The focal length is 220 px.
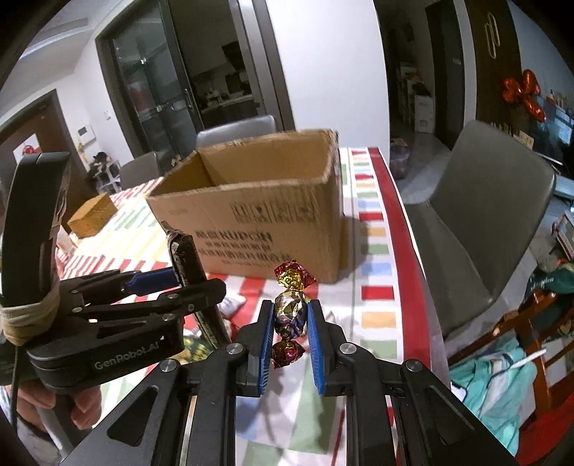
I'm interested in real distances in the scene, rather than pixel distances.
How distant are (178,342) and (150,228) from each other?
51.5cm

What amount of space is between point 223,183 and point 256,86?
1.41 meters

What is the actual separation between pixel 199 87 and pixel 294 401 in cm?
437.0

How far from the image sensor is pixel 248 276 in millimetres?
306

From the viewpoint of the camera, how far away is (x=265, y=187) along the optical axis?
0.600ft

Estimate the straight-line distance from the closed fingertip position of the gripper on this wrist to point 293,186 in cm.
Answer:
9.7

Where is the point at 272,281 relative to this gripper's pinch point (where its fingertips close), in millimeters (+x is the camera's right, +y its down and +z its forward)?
(-25, 10, 169)

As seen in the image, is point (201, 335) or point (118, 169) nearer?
point (201, 335)

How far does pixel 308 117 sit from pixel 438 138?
2.52 meters

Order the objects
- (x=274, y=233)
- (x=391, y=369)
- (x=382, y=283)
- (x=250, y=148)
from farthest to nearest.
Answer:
(x=250, y=148) → (x=382, y=283) → (x=274, y=233) → (x=391, y=369)

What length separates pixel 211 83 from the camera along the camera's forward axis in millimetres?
2899

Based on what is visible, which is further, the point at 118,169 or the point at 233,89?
the point at 233,89

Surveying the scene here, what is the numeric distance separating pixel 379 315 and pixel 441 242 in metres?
0.51

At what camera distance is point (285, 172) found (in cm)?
32.9

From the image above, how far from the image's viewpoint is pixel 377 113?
1079 millimetres

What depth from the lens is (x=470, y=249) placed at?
49.9 cm

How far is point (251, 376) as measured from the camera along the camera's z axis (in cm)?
6.5

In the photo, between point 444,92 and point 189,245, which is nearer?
point 189,245

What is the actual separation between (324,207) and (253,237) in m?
0.09

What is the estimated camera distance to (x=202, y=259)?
0.30 metres

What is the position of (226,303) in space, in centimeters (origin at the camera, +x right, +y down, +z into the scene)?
(-8.1, 7.2, 27.1)

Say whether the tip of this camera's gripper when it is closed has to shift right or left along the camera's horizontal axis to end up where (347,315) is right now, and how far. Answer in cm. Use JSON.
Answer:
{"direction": "right", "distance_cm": 6.5}

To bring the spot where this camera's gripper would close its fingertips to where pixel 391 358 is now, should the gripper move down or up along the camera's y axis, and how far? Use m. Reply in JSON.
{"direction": "down", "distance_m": 0.079}

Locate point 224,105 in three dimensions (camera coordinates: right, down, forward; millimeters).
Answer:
(-1052, -2251, 2883)

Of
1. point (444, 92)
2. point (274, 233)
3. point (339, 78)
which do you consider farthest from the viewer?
point (444, 92)

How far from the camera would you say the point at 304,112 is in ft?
3.85

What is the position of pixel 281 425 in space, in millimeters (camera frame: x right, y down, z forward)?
(-9, 175, 166)
